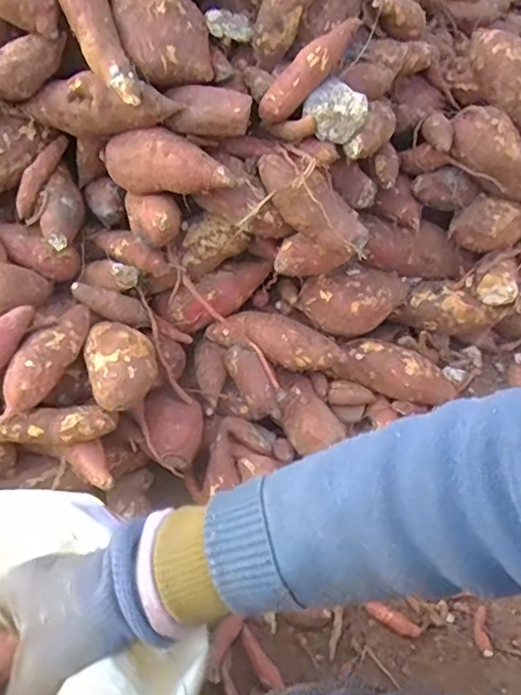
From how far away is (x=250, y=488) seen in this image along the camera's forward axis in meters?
0.329

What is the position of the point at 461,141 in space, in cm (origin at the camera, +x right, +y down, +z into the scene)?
(22.4, -23.0, 63.9)

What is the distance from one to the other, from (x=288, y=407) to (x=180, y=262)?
0.716ft

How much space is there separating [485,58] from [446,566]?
22.35 inches

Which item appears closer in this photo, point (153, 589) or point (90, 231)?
point (153, 589)

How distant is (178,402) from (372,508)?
410mm

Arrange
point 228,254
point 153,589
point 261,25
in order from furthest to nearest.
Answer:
point 228,254 → point 261,25 → point 153,589

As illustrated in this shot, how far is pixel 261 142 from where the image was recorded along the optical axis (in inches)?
22.96

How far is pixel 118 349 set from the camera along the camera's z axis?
57.2 cm

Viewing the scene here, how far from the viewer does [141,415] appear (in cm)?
64.3

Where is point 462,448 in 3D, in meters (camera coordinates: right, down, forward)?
(0.094, 0.047, 0.267)

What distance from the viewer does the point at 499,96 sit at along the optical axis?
0.645m

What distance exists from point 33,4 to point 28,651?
1.652 feet

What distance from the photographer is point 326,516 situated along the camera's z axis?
0.291 meters

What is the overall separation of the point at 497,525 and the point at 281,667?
42.5 cm

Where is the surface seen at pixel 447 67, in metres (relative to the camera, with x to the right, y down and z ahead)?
(0.229, -0.342, 0.699)

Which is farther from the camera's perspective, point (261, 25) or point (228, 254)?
point (228, 254)

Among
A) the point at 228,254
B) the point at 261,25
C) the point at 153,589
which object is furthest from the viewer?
the point at 228,254

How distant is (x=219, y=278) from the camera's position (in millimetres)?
671

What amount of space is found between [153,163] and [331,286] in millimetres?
247

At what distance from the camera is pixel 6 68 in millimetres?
516

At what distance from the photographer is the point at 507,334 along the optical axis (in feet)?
2.635
